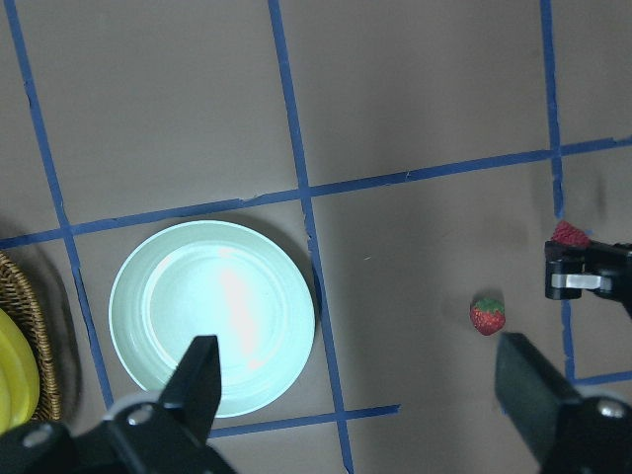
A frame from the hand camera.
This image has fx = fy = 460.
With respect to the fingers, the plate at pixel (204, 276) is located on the left.
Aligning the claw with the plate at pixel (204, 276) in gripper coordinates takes 13.5 cm to the left and 6.3 cm down.
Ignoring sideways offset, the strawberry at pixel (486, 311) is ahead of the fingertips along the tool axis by 26.8 cm.
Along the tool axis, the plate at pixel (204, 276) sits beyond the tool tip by 28.6 cm.
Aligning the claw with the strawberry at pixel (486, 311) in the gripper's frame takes 13.6 cm to the right and 9.0 cm down.
